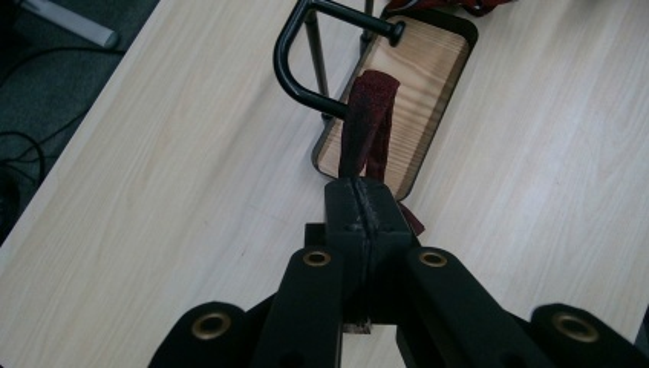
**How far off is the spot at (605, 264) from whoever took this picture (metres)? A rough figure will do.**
Roughly 0.29 m.

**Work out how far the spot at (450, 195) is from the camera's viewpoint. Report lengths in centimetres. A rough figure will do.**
Its depth is about 32 cm.

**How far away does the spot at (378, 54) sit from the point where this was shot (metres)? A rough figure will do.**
Estimated at 0.35 m.

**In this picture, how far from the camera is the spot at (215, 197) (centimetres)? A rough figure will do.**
Depth: 35 cm.

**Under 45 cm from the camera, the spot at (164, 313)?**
Yes.

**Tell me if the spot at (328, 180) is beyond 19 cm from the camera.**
Yes.

